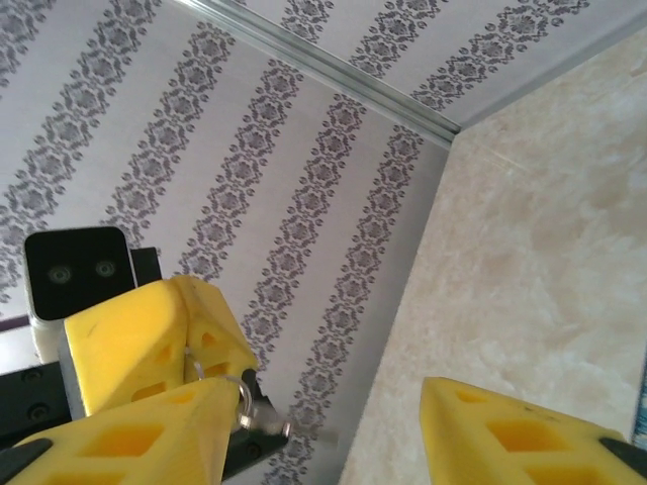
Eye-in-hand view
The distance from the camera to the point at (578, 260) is 15.1 in.
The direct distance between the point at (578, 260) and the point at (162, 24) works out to 28.4 in.
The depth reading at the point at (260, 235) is 27.6 in.
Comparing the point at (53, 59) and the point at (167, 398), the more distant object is the point at (53, 59).
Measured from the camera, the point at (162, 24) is 26.7 in away.
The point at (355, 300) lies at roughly 29.1 in from the camera.
